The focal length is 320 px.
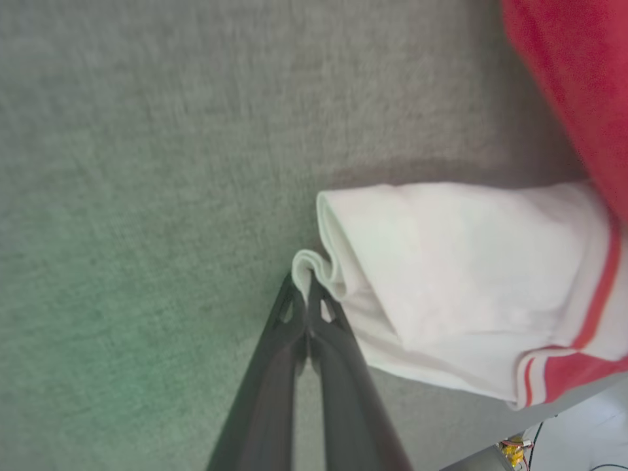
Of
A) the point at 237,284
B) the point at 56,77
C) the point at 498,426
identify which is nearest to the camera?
the point at 56,77

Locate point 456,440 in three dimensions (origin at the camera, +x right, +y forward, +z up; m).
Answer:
(0.074, 0.165, -0.106)

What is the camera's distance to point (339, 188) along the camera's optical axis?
8.3cm

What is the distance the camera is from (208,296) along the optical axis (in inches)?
3.34

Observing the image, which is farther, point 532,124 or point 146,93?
point 532,124

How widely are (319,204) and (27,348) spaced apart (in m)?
0.082

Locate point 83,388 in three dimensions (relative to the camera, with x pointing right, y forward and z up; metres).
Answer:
(-0.063, 0.086, -0.042)

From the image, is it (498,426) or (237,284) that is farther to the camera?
(498,426)

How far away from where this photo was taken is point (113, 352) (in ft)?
0.276

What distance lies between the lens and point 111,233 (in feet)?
0.239

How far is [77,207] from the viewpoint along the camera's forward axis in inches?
2.72

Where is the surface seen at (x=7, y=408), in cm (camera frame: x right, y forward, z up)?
(-8.3, 8.3, -4.7)

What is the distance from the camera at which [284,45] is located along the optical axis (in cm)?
6.8

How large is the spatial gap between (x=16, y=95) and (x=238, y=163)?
0.045 meters

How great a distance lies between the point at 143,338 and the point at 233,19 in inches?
3.17

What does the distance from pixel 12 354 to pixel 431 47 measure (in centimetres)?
12.9

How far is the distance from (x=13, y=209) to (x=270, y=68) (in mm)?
64

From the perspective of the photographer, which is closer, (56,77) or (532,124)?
(56,77)

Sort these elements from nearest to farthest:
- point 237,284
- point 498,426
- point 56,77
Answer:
point 56,77 → point 237,284 → point 498,426

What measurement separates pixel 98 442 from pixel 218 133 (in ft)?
0.325

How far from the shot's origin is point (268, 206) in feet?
0.262

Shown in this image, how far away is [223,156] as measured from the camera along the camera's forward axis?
73mm

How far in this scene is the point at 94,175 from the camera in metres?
0.068
